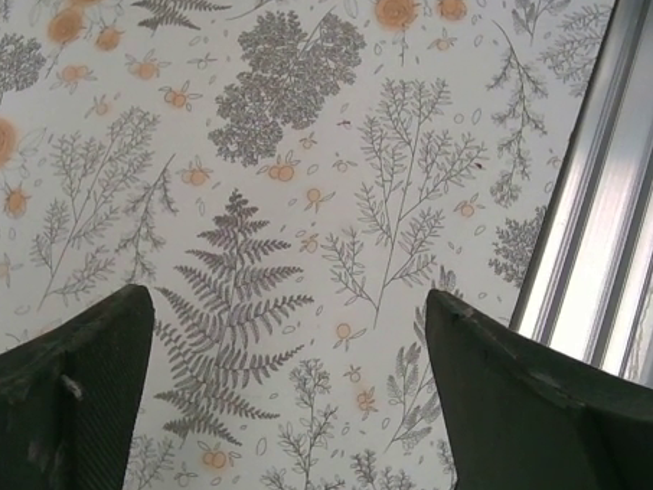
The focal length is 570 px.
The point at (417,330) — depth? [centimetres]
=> around 34 centimetres
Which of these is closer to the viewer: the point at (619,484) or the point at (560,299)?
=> the point at (619,484)
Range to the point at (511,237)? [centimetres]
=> around 35 centimetres
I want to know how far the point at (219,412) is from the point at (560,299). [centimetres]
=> around 21 centimetres
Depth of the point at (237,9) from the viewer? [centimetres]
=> around 41 centimetres
